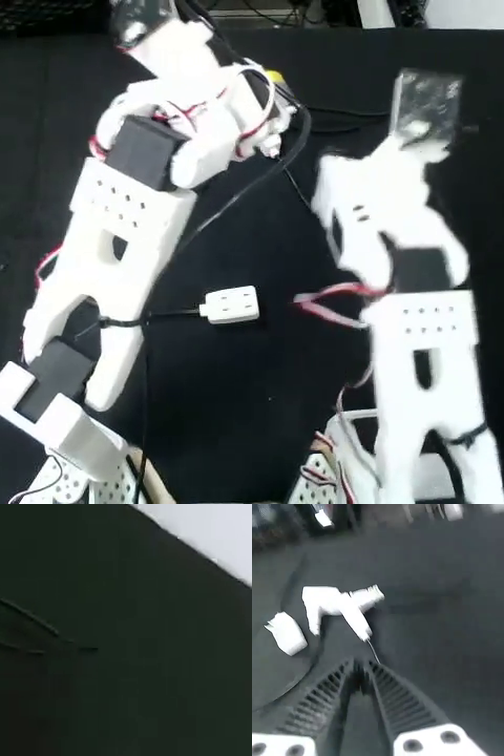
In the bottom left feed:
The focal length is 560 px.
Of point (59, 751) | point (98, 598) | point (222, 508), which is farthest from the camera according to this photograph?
point (222, 508)

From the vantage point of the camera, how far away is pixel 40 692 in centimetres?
38.8

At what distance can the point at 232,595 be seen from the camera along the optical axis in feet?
1.917

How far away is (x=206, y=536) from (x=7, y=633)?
660 mm

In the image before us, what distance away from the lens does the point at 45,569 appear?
41.9 centimetres

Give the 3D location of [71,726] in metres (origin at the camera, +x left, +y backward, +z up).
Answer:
(0.039, -0.400, -0.069)

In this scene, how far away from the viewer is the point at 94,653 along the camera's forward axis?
0.434 m

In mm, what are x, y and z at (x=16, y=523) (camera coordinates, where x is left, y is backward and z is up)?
(79, -410, 76)

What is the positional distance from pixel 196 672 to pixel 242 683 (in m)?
0.070

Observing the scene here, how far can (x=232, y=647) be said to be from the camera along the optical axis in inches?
22.20

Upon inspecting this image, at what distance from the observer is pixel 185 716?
49.1 centimetres

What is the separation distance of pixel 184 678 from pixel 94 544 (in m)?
0.140

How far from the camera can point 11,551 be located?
40.1cm

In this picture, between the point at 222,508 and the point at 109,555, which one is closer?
the point at 109,555

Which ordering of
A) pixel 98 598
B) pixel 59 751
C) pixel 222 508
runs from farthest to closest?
1. pixel 222 508
2. pixel 98 598
3. pixel 59 751

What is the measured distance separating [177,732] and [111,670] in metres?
0.086

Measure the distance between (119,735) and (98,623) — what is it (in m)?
0.089

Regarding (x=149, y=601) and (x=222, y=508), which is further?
(x=222, y=508)

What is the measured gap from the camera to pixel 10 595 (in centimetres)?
39.0

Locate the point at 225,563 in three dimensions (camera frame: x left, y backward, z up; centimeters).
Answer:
(-15.6, -93.6, 10.5)

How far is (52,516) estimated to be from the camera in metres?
0.436

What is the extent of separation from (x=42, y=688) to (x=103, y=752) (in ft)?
0.232
